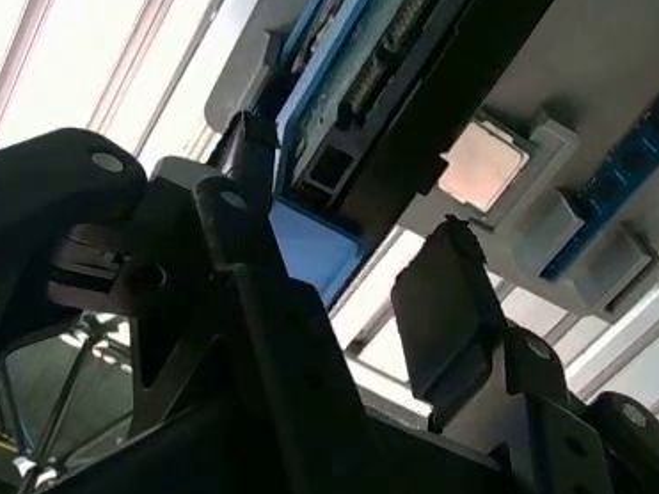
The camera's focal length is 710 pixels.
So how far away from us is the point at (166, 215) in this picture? roughly 10.5 cm
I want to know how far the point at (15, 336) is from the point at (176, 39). roughly 21.4 cm
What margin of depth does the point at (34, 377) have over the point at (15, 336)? roughly 133.0 cm
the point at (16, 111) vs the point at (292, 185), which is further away the point at (16, 111)
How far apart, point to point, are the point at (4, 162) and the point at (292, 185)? roughly 6.0 cm
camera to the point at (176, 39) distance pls roughly 27.9 cm
